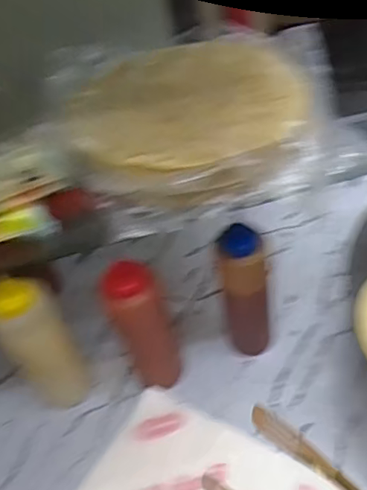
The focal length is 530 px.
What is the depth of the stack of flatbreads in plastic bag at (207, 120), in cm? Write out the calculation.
Endpoints: (68, 154), (320, 100)
Physical span ≈ 24.2 cm
Apparent span = √((320 - 68)² + (154 - 100)²) = 258 px
Depth = focal length × physical span / apparent span = 530 × 24.2 / 258 = 49.7 cm
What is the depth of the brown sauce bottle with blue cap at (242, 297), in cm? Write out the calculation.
Endpoints: (236, 222), (255, 355)
Physical span ≈ 15.2 cm
Apparent span = √((255 - 236)² + (355 - 222)²) = 134 px
Depth = focal length × physical span / apparent span = 530 × 15.2 / 134 = 60.1 cm
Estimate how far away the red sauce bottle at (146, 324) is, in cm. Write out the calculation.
Endpoints: (119, 260), (165, 388)
Physical span ≈ 14.6 cm
Apparent span = √((165 - 119)² + (388 - 260)²) = 136 px
Depth = focal length × physical span / apparent span = 530 × 14.6 / 136 = 56.9 cm
